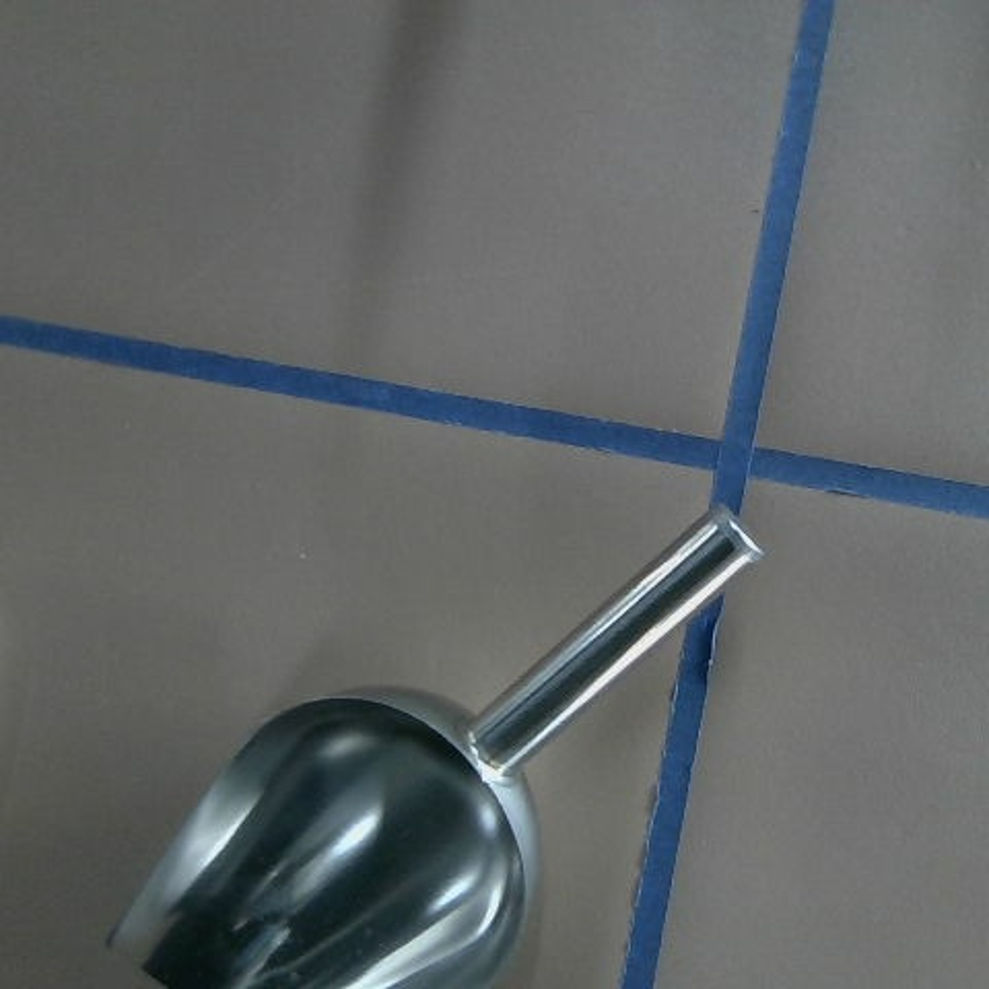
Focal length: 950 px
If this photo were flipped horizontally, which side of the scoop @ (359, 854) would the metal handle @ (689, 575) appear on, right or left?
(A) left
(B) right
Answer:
(A) left
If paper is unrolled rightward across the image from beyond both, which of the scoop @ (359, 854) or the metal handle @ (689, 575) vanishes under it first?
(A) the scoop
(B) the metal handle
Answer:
(A) the scoop
